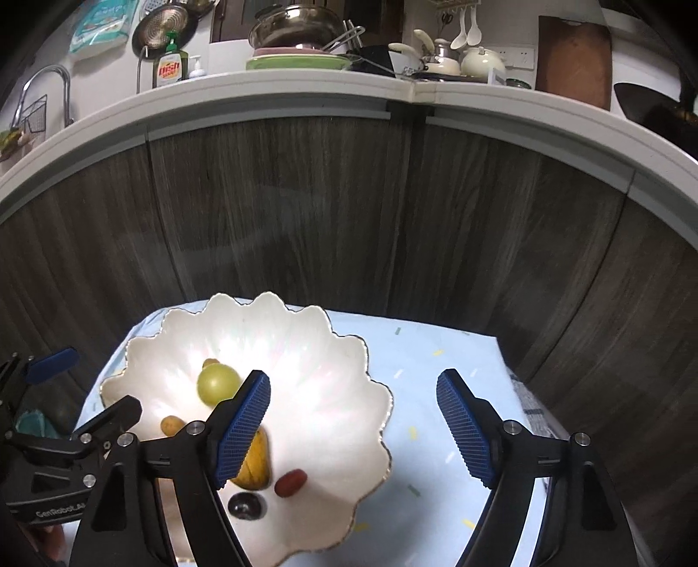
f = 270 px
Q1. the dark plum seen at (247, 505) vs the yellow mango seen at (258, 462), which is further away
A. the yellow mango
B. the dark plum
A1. A

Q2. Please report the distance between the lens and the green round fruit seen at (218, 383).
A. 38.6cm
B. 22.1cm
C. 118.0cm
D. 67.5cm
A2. B

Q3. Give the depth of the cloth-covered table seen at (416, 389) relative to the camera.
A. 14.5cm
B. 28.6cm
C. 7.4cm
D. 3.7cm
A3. B

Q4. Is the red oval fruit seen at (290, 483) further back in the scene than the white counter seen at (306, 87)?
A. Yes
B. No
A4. B

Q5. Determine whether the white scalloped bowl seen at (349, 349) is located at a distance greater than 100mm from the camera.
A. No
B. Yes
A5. B

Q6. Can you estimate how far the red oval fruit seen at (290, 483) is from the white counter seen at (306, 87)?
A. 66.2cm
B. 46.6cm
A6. B

